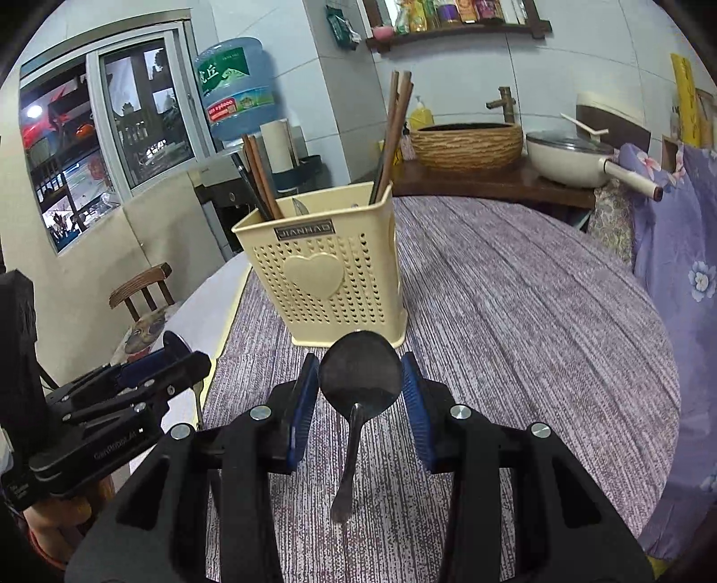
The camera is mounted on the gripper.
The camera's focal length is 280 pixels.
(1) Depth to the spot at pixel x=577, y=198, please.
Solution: 51.6 centimeters
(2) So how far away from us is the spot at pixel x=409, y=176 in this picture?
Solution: 81.2 centimeters
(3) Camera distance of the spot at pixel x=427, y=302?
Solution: 32.6 centimeters
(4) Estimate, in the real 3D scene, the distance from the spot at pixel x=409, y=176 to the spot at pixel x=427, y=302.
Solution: 61.7 centimeters
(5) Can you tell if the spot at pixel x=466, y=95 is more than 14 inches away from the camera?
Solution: yes
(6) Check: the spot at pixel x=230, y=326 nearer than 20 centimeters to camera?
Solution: no
